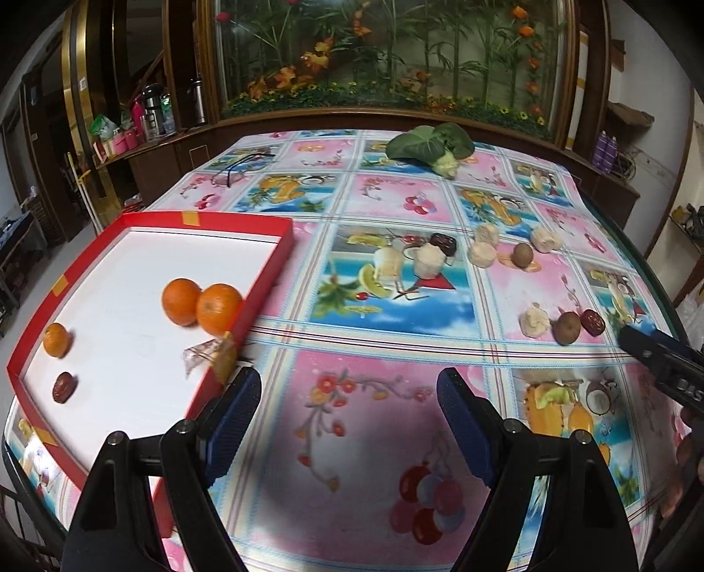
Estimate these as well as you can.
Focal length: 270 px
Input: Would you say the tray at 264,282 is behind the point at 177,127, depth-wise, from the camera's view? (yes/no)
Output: No.
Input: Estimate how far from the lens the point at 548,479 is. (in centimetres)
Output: Somewhere near 10 centimetres.
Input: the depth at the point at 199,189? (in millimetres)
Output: That's 360 millimetres.
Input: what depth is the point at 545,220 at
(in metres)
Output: The depth is 0.31 metres.
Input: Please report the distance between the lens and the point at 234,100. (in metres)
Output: It's roughly 1.05 metres from the lens.
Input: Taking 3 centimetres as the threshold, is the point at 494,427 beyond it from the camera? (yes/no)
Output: Yes.
